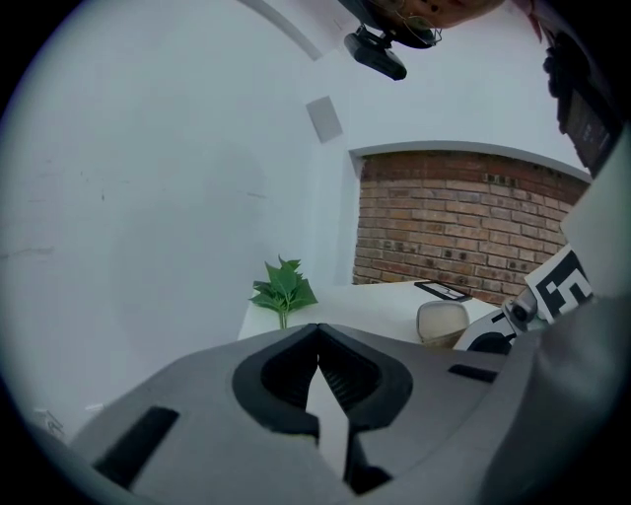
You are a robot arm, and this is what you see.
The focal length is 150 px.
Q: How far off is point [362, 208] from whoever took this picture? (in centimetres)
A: Somewhere near 87.3 cm.
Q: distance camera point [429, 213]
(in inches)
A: Looks like 25.9 in.
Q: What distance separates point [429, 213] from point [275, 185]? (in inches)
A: Straight line: 30.2 in.
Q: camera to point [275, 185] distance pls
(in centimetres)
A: Approximately 57.9 cm.
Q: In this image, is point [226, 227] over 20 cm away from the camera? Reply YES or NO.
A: YES
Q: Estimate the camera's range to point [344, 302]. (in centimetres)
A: Roughly 41.2 cm.
